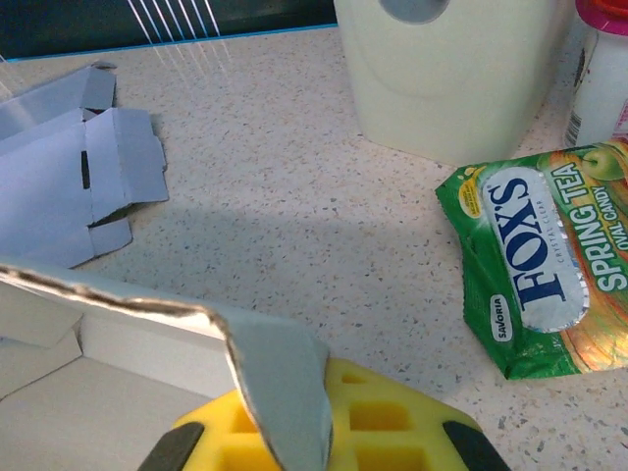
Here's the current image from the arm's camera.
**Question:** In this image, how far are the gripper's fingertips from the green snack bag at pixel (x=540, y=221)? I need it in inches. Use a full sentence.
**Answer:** The green snack bag at pixel (x=540, y=221) sits 6 inches from the gripper's fingertips.

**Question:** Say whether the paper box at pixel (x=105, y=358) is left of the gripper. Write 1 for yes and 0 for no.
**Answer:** 1

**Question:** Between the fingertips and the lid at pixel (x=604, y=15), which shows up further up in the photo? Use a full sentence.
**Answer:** The lid at pixel (x=604, y=15) is further up in the photo.

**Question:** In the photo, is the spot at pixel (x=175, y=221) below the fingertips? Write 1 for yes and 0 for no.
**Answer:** 0.

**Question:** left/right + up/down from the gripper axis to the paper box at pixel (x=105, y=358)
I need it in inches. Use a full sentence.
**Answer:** To center the paper box at pixel (x=105, y=358) on the tool axis, the gripper moves 5 inches left and 4 inches down.

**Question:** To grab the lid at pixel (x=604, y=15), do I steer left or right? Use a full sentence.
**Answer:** Relative to my fingers, the lid at pixel (x=604, y=15) is on my right.

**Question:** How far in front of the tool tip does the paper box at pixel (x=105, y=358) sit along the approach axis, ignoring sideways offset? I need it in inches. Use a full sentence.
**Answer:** For the fingertips to be even with the paper box at pixel (x=105, y=358), the arm must advance 4 inches.

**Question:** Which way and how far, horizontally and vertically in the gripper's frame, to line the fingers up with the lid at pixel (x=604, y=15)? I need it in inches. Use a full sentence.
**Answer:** To center the lid at pixel (x=604, y=15) on the tool axis, the gripper moves 5 inches right and 3 inches up.

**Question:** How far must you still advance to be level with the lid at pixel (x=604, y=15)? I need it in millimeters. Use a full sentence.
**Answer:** Along where the gripper points, the separation between its tips and the lid at pixel (x=604, y=15) is 136 millimeters.

